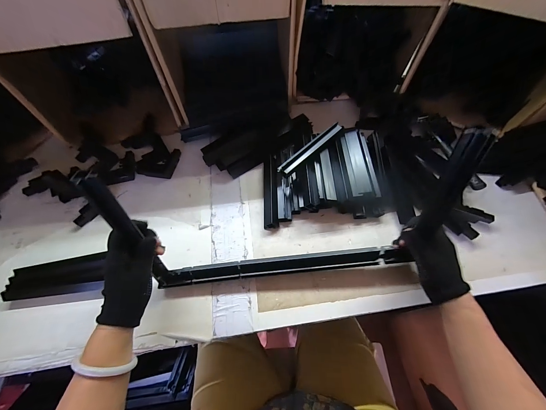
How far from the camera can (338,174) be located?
47.5 centimetres

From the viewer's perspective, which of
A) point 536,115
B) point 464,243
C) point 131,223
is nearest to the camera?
point 131,223

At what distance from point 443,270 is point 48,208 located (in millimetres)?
765

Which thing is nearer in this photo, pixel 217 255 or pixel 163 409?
pixel 217 255

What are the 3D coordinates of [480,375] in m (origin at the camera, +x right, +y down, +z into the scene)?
(0.262, 0.215, 0.297)

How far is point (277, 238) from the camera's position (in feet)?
1.53

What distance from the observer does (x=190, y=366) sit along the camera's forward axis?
0.66 metres

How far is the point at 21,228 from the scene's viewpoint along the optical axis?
48.6 centimetres

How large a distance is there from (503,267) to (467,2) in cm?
48.2

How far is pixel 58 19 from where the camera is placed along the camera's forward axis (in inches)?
14.40

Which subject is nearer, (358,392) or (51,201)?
(358,392)

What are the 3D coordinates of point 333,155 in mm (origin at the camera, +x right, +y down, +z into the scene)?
(129, -105, 497)

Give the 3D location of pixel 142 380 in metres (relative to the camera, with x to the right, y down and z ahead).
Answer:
(-0.379, 0.510, 0.685)

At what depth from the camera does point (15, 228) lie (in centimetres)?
48.3

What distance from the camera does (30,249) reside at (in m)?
0.47

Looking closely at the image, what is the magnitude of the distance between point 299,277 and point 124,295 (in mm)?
270

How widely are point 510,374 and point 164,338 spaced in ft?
1.56

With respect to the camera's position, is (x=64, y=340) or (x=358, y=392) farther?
(x=358, y=392)

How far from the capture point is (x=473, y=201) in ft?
1.66

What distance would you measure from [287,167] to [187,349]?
1.967 ft

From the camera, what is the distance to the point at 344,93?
0.65 m

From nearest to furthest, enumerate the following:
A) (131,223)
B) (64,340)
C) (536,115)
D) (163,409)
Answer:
(131,223)
(64,340)
(536,115)
(163,409)

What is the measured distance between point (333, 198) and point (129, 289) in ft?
1.18
